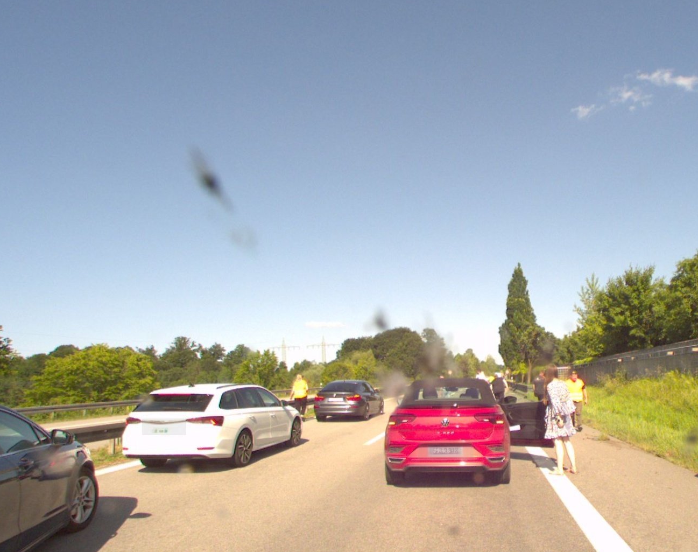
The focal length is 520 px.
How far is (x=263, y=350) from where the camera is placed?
2999 inches

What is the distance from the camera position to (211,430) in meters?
8.77

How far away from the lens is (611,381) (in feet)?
80.4

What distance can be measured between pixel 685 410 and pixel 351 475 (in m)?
11.6

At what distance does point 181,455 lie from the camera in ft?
28.6

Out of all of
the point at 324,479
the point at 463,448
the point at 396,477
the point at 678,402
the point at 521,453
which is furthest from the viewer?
the point at 678,402

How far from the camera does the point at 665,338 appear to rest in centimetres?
2495

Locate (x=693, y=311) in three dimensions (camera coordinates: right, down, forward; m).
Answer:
(15.59, 1.32, 21.23)

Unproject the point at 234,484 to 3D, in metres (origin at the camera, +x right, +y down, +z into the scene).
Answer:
(-1.67, 3.07, 7.89)

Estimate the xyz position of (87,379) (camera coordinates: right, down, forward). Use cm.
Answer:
(-1949, 824, 4447)

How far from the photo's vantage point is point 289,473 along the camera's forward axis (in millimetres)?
8492

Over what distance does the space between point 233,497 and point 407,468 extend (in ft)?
7.54

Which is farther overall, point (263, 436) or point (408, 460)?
point (263, 436)

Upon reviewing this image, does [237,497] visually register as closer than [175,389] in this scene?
Yes

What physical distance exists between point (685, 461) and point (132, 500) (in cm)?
834

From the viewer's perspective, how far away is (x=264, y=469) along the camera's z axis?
29.5 feet

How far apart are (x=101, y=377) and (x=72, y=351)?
299cm

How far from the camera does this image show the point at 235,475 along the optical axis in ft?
28.1

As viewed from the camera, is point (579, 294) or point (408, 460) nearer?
point (408, 460)

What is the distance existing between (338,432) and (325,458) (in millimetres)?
4814

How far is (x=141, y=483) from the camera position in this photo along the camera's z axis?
322 inches

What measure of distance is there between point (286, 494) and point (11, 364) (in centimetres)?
3647

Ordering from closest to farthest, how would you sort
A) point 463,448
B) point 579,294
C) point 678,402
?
point 463,448
point 678,402
point 579,294
